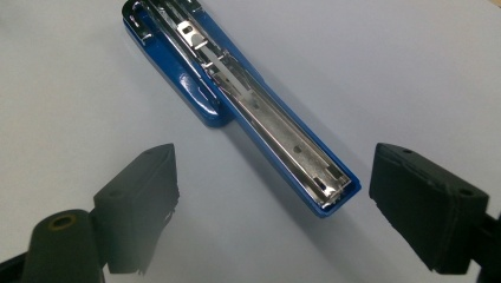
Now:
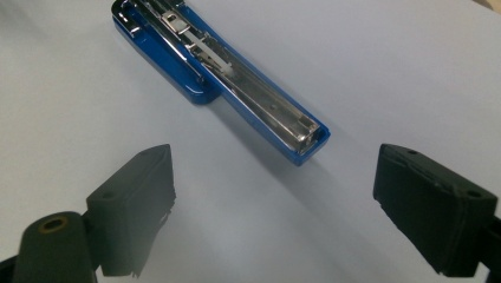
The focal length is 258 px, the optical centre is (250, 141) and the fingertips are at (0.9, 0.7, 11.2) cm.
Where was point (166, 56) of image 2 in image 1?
[178, 68]
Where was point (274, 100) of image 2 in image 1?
[299, 141]
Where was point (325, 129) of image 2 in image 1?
[356, 181]
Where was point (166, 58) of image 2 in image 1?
[178, 71]
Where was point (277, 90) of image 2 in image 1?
[304, 129]
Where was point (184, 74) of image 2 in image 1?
[198, 91]
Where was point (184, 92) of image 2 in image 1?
[197, 112]
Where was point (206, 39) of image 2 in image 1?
[224, 58]
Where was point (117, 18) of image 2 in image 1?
[128, 21]
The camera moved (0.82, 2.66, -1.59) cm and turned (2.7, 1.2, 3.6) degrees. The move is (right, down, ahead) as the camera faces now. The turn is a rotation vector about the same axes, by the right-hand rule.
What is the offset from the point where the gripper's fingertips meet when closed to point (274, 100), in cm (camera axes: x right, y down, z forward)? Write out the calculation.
In image 1: (299, 141)
Lens distortion: small
Without the rotation = (299, 141) rotated by (-2.7, -1.2, -3.6) degrees = (294, 150)
Disparity in y = 150 - 100 = 50 px
Pixels from centre = 150 - 141 = 9 px
Depth = (focal length · move down - pixels from centre · move ahead) / disparity = (258 · 2.66 - 9 · (-1.59)) / 50 = (686.28 - (-14.31)) / 50 = 700.59 / 50 = 14.0 cm
Right of the camera = (x - centre x) · depth / focal length = (274 - 250) · 14.0 / 258 = 1.3 cm
Down from the camera = (y - centre y) · depth / focal length = (100 - 141) · 14.0 / 258 = -2.2 cm
Offset = (right, down, depth) - fingertips = (1.3, -2.2, 14.0) - (0.9, 0.7, 11.2) = (0.4, -2.9, 2.8) cm
Between the fingers? no
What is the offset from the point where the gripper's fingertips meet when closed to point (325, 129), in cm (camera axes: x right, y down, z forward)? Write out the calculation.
In image 1: (356, 181)
Lens distortion: small
Without the rotation = (356, 181) rotated by (-2.7, -1.2, -3.6) degrees = (353, 187)
Disparity in y = 187 - 129 = 58 px
Pixels from centre = 187 - 141 = 46 px
Depth = (focal length · move down - pixels from centre · move ahead) / disparity = (258 · 2.66 - 46 · (-1.59)) / 58 = (686.28 - (-73.14)) / 58 = 759.42 / 58 = 13.1 cm
Right of the camera = (x - centre x) · depth / focal length = (325 - 250) · 13.1 / 258 = 3.8 cm
Down from the camera = (y - centre y) · depth / focal length = (129 - 141) · 13.1 / 258 = -0.6 cm
Offset = (right, down, depth) - fingertips = (3.8, -0.6, 13.1) - (0.9, 0.7, 11.2) = (2.9, -1.3, 1.9) cm
Between the fingers? no
